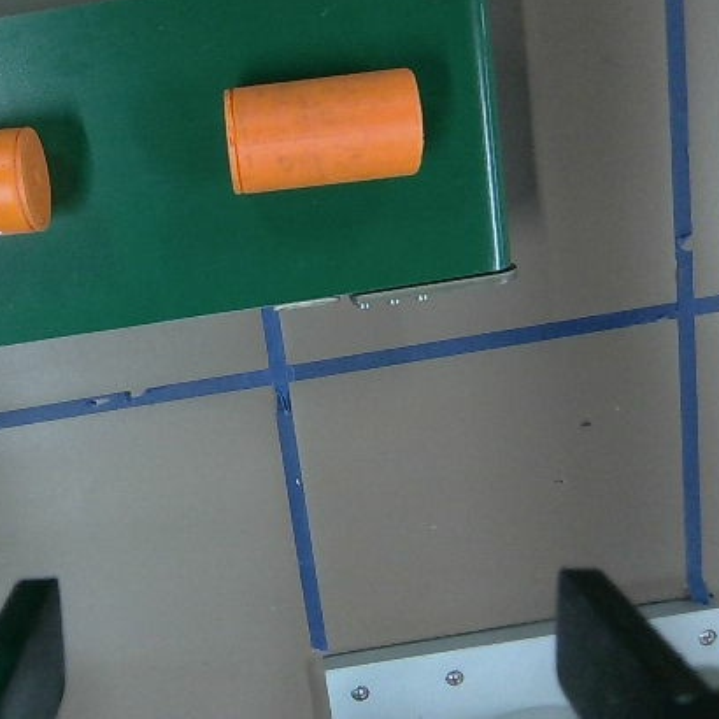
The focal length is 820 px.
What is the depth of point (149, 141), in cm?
37.4
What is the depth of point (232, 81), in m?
0.369
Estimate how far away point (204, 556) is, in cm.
50.1
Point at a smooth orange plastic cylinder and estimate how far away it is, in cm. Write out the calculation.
Location: (335, 130)
Opposite edges: (229, 142), (424, 119)
Size in the image = sqrt((424 - 229)**2 + (142 - 119)**2) = 196 px
Physical size ~ 8.3 cm
Depth = focal length * physical size / size in the image = 820 * 8.3 / 196 = 34.7 cm
